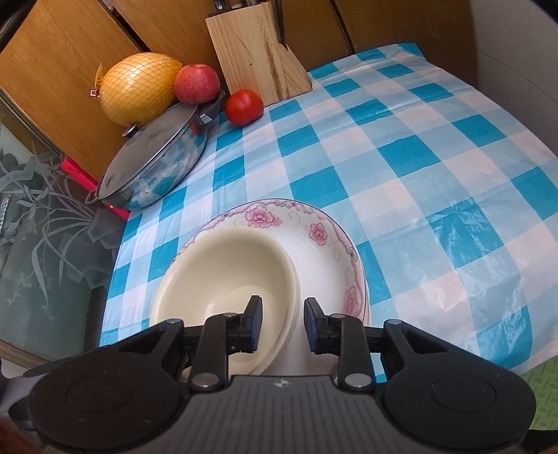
Estimate how far from the lens the plate located at [335, 257] is. I need it in meters. Digits only. Write "NOT_FOUND" for anything that's not in the picture.
0.178
Estimate the camera's range to the spot at [405, 246]. I need it in meters. Digits only.
0.202
Quick one: depth of the bowl located at [231, 279]? I need it in meters. Digits only. Write "NOT_FOUND" for anything that's not in the picture.
0.179
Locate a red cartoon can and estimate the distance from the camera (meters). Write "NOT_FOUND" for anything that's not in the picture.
NOT_FOUND
